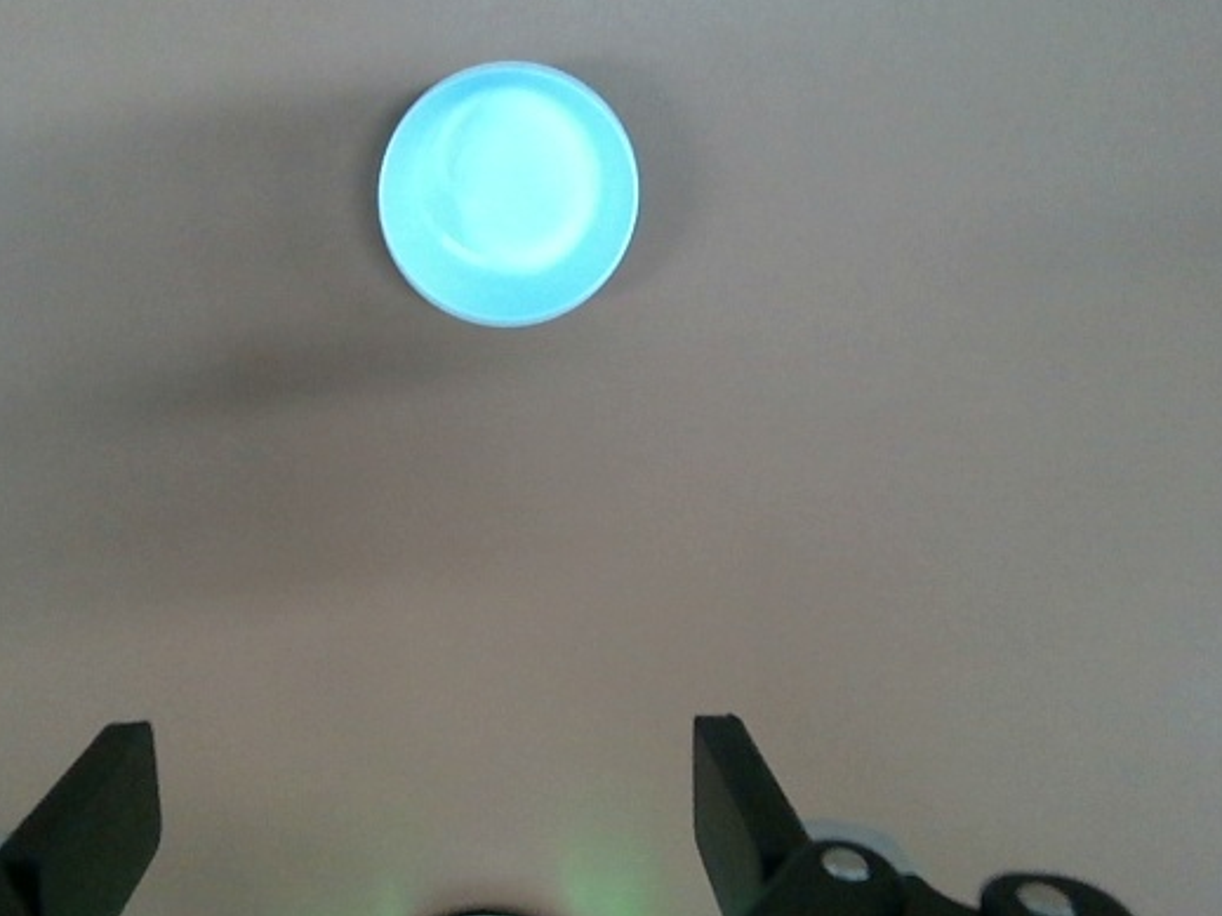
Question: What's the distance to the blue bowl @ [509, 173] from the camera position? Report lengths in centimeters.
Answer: roughly 45.7 centimeters

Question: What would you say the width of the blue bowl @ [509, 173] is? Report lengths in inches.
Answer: roughly 4.8 inches

